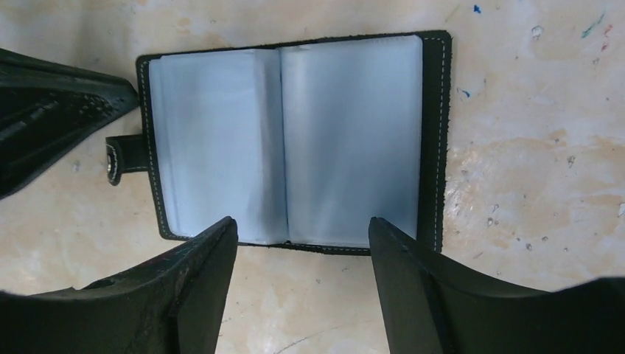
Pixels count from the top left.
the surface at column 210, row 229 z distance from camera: 12.5 cm
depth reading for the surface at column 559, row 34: 12.8 cm
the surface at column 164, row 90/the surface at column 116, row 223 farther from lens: the surface at column 116, row 223
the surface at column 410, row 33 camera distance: 14.0 cm
